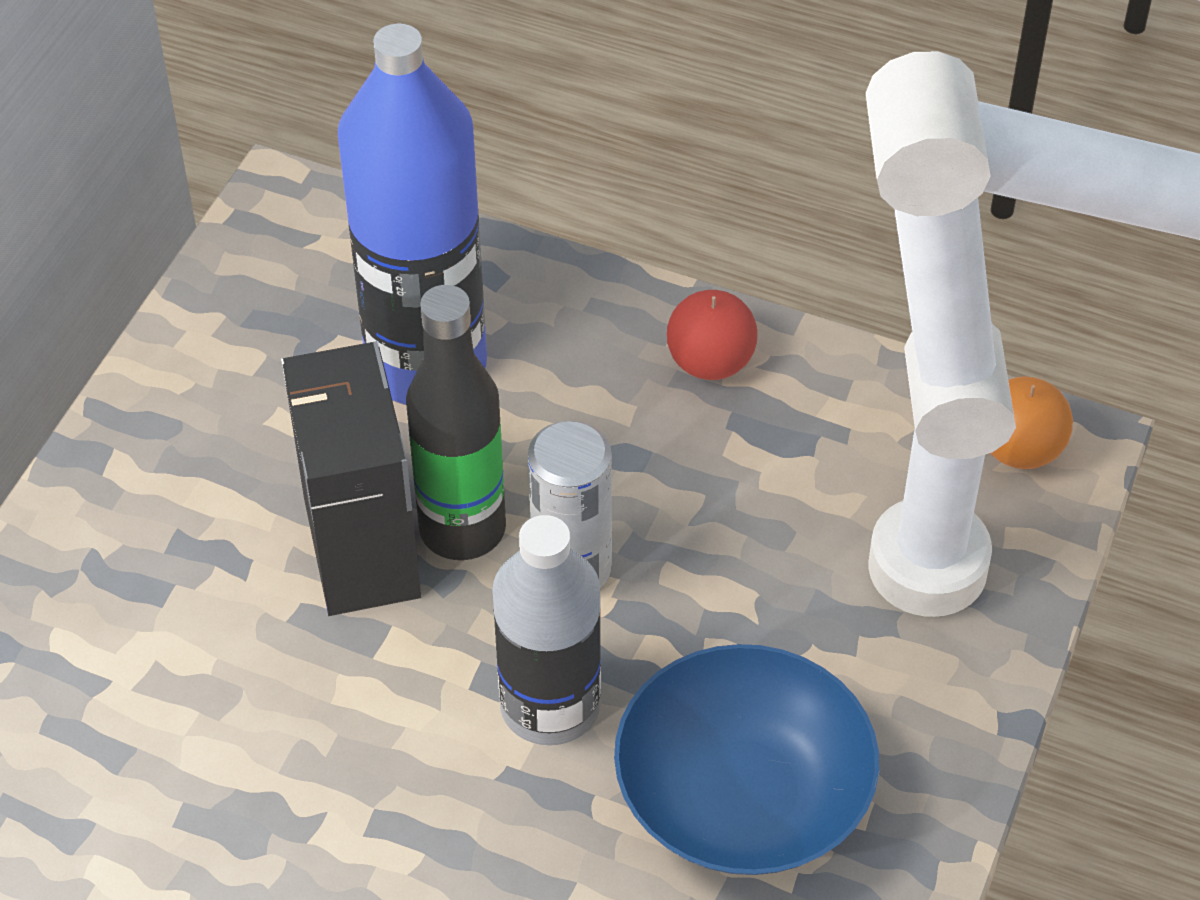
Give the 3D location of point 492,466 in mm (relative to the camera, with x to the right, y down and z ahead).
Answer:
(-70, 11, 1638)

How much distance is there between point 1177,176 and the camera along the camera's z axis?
4.555ft

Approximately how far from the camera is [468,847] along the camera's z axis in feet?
5.138

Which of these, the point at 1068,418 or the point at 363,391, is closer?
the point at 363,391

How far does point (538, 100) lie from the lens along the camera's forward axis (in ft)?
10.289

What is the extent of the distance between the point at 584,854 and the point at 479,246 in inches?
16.68

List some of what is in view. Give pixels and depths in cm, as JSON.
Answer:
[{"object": "bowl", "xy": [746, 759], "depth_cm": 160.0}, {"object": "can", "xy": [575, 487], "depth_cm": 157.7}]

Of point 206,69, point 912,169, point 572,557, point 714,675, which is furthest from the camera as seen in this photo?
point 206,69

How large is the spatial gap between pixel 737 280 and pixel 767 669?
1385mm

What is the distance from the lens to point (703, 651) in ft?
5.259

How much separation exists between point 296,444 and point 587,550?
20.4 cm

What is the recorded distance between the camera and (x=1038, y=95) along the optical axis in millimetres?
3139

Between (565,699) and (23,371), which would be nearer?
(565,699)

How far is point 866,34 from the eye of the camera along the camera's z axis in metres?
3.208

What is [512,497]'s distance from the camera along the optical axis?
1733 millimetres

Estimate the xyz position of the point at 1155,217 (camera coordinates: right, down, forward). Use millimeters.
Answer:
(310, -130, 1396)

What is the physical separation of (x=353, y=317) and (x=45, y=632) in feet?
1.096

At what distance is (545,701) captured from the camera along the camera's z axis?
1.569 meters
